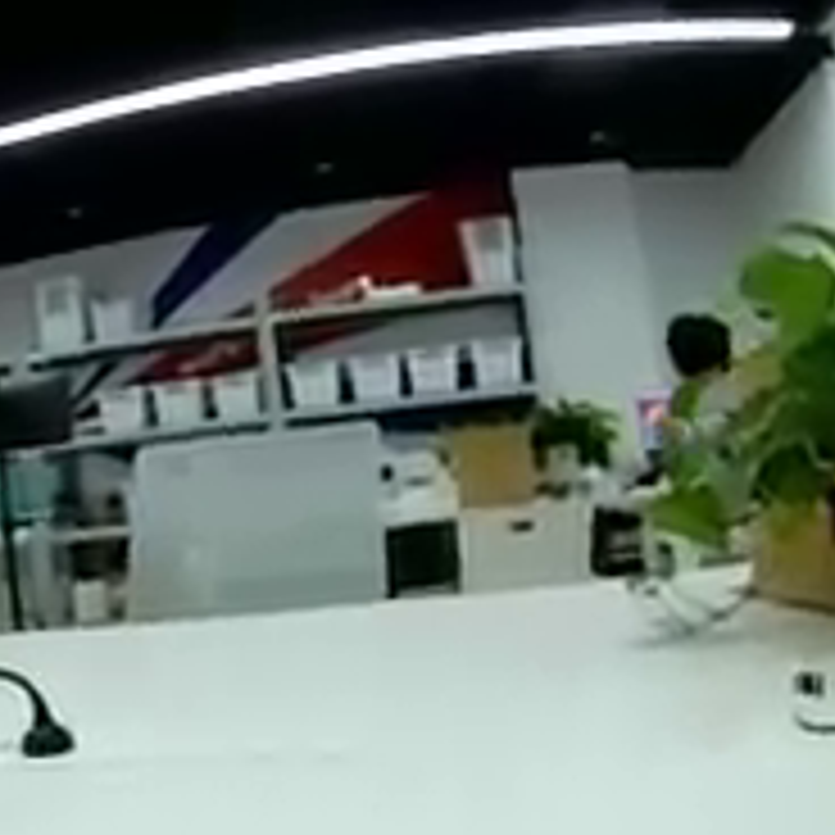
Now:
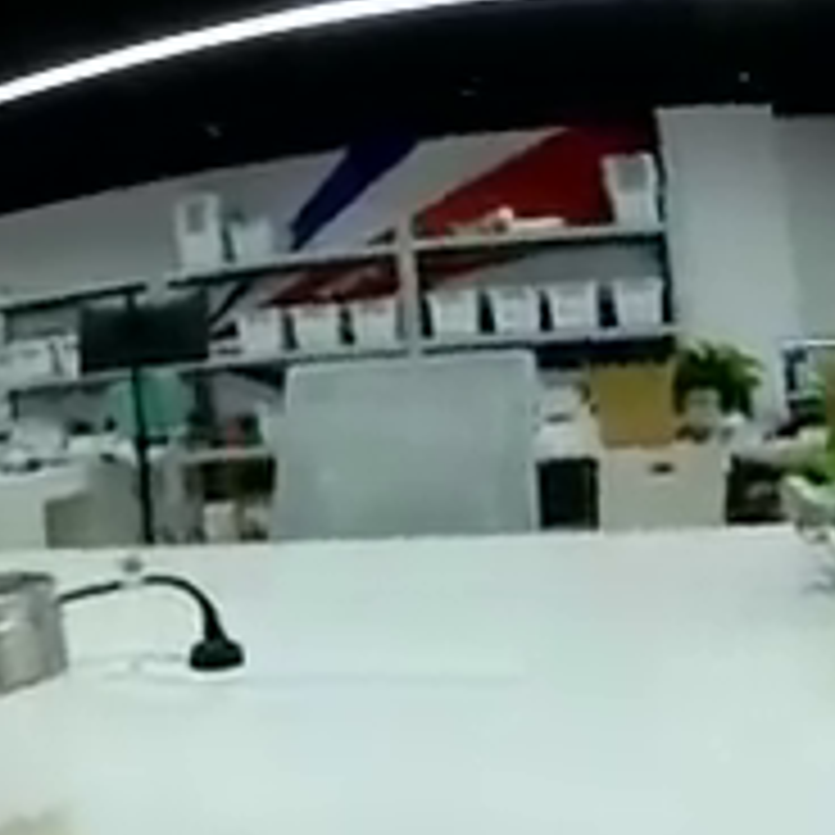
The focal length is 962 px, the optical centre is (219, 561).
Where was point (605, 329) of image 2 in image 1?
[465, 390]
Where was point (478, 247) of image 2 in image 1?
[337, 317]
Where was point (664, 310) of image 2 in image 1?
[523, 369]
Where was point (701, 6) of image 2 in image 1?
[554, 68]
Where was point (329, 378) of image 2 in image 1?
[184, 457]
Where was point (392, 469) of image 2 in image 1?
[242, 546]
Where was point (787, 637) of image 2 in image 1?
[618, 689]
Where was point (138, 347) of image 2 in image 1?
[3, 430]
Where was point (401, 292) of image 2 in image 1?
[261, 365]
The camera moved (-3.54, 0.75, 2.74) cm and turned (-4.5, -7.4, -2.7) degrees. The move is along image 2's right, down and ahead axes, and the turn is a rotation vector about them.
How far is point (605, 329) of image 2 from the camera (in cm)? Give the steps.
Match in image 1: (465, 390)
Lens distortion: too large to triangulate
Estimated depth ≈ 464.7 cm
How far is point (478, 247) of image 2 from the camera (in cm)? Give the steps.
Match in image 1: (337, 317)
Lens distortion: too large to triangulate
Estimated depth ≈ 484.8 cm
